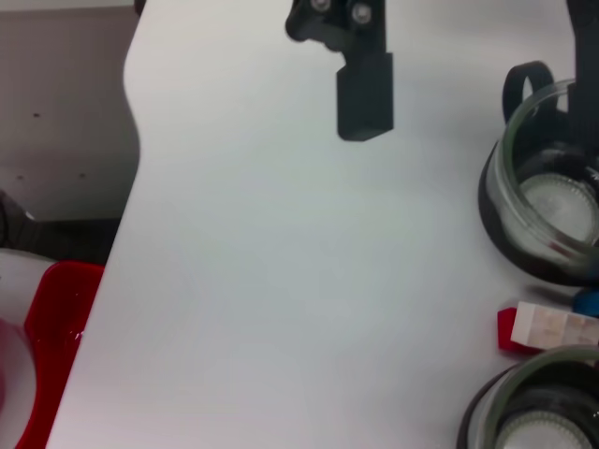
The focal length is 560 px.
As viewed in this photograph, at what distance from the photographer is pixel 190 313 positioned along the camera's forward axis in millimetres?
243

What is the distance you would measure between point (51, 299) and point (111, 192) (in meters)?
0.241

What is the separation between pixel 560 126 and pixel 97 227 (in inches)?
36.65

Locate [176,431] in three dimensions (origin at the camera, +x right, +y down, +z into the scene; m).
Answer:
(-0.051, 0.080, 0.225)

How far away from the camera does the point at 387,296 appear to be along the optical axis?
0.243 meters

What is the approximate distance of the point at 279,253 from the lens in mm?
252

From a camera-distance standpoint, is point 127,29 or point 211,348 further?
point 127,29

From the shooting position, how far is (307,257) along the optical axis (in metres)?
0.251

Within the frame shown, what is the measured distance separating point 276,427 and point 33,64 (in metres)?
0.563

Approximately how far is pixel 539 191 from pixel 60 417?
0.226 meters

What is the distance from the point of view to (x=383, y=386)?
23.0cm

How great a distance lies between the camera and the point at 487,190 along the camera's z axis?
231 millimetres

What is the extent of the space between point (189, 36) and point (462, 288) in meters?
0.186

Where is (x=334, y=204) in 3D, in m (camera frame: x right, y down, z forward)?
(0.013, -0.011, 0.260)

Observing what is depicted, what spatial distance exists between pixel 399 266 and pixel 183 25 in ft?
0.554

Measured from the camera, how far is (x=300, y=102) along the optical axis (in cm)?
28.0

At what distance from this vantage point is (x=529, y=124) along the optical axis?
231 millimetres

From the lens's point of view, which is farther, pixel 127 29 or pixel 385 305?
pixel 127 29

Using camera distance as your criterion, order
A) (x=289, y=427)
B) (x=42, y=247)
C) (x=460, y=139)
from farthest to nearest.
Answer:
(x=42, y=247) → (x=460, y=139) → (x=289, y=427)

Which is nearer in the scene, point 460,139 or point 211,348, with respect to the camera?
point 211,348

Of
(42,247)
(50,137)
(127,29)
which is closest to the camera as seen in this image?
(127,29)

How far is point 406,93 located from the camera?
0.280 meters

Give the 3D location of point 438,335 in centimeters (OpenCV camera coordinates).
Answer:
(5.5, 4.5, 23.7)
